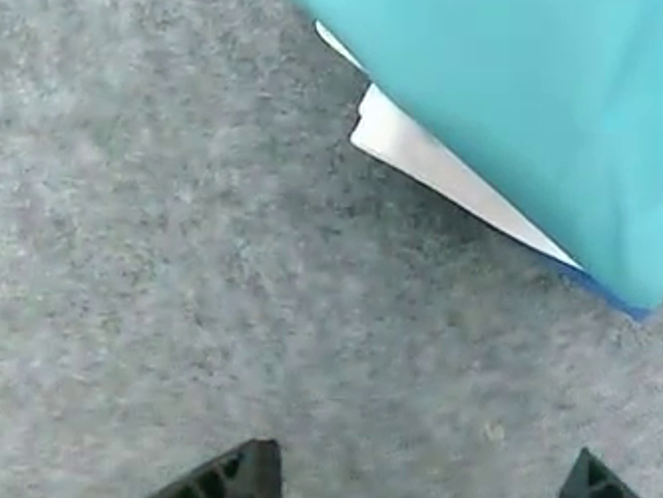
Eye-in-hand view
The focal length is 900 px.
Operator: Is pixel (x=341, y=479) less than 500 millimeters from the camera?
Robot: Yes.
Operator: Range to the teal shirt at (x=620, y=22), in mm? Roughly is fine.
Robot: 219 millimeters.
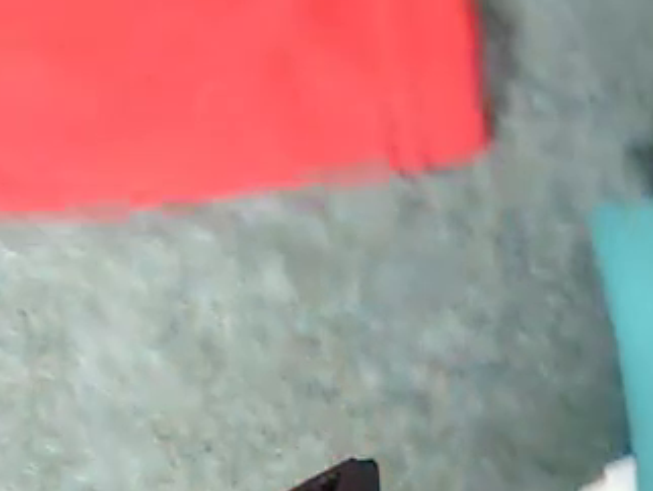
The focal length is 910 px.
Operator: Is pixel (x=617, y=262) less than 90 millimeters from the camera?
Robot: No.
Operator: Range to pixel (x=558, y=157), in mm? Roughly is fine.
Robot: 192 millimeters.
